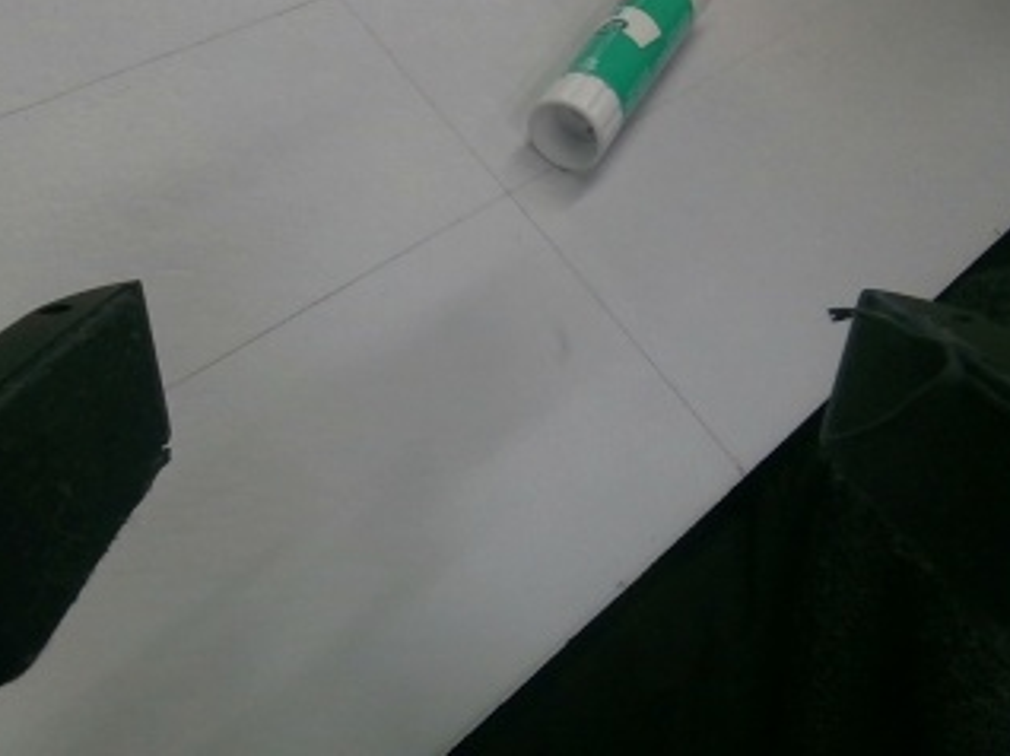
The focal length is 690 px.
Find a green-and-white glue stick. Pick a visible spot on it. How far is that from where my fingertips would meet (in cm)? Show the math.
Where the fingertips would meet: pixel (478, 345), depth ~ 10.8 cm
Green-and-white glue stick: pixel (589, 100), depth ~ 19.9 cm
Forward = object depth - fingertip depth = 19.9 - 10.8 = 9.1 cm
Right of the fingertips ~ 3.6 cm
Down from the fingertips ~ -7.5 cm
Straight-line distance = sqrt(forward**2 + right**2 + down**2) = sqrt(9.1**2 + 3.6**2 + (-7.5)**2) = 12.3 cm
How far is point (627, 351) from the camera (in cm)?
19.9
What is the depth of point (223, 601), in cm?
15.4
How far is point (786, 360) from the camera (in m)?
0.209
